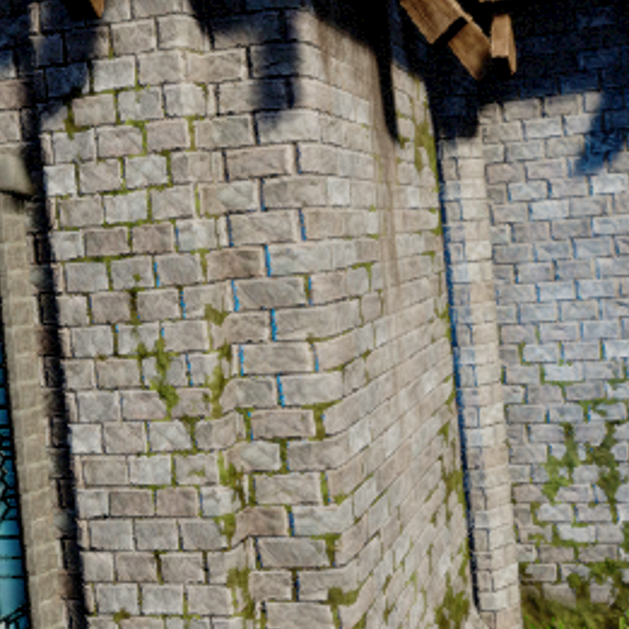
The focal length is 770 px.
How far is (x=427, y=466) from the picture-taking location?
20.1 feet

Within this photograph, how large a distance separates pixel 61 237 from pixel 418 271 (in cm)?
261

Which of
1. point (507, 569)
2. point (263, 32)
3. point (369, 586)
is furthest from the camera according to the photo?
point (507, 569)

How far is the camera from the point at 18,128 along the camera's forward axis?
16.8 ft

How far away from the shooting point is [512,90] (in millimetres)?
6719

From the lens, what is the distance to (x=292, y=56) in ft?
14.3

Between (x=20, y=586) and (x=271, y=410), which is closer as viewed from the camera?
(x=271, y=410)

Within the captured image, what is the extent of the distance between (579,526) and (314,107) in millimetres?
4716

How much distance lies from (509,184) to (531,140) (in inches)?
17.5

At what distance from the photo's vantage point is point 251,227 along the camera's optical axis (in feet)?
15.0

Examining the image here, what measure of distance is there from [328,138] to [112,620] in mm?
3061

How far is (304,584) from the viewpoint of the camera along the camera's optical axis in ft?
15.4

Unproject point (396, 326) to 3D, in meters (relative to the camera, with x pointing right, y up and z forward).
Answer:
(0.62, -0.08, 5.60)

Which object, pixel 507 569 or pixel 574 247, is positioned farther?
pixel 507 569

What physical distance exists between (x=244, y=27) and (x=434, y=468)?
3.70 metres

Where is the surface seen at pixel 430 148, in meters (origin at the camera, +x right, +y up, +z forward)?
(1.04, 1.48, 6.70)

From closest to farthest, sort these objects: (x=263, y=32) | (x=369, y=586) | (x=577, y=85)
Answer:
(x=263, y=32) → (x=369, y=586) → (x=577, y=85)

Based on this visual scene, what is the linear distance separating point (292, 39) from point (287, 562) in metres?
2.99

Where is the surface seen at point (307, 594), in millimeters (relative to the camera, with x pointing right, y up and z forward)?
(9, -1582, 4696)

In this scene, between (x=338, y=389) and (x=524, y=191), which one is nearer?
(x=338, y=389)

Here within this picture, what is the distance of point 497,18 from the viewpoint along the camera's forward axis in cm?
620

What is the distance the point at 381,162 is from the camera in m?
5.49

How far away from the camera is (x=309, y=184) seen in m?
4.43
